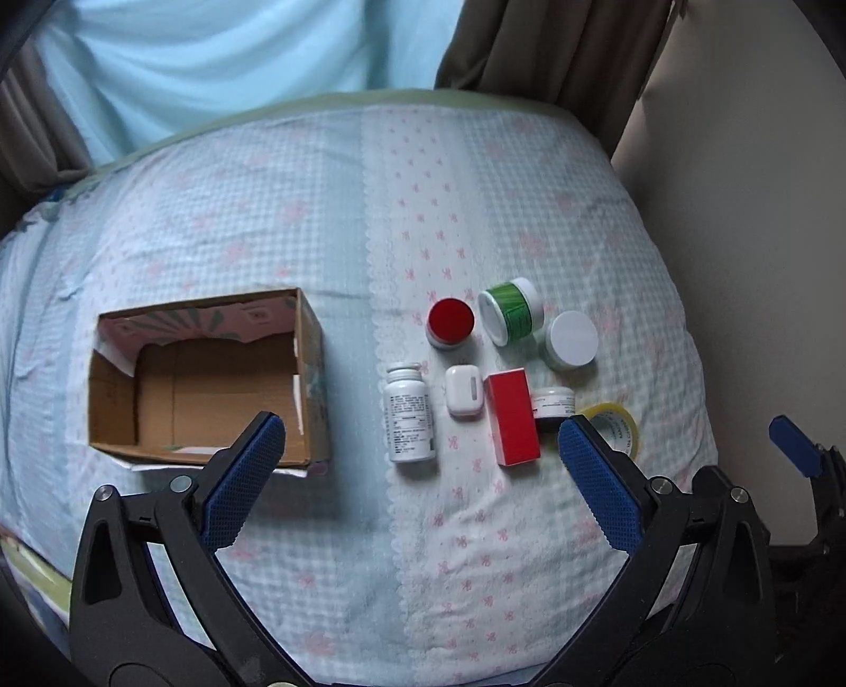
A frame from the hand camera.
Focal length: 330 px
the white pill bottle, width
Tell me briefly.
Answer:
Maybe 46 millimetres.
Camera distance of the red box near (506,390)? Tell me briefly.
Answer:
Somewhere near 331 millimetres.
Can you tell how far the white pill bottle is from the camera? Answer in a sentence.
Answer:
It's roughly 308 millimetres from the lens.
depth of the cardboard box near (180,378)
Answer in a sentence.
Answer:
It's roughly 333 millimetres from the lens.
